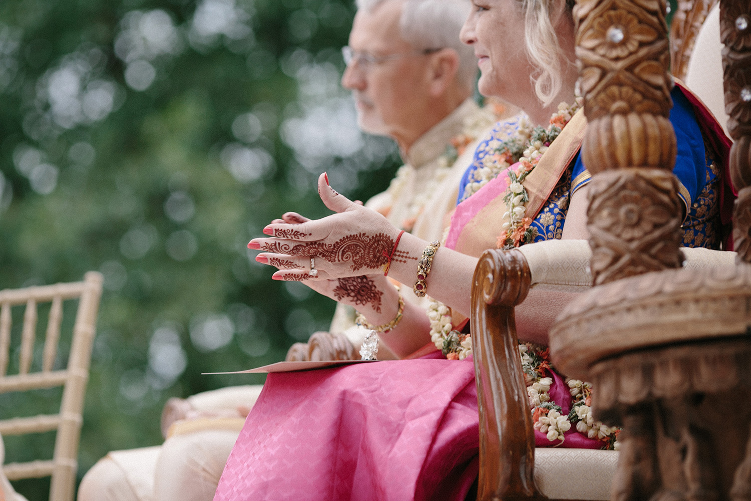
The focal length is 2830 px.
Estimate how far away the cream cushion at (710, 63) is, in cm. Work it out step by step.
Opposite edges: (717, 3), (729, 138)
Physical span ≈ 17.3 cm
Apparent span = √((729 − 717)² + (138 − 3)²) = 136 px
Depth = focal length × physical span / apparent span = 2830 × 17.3 / 136 = 360.0 cm
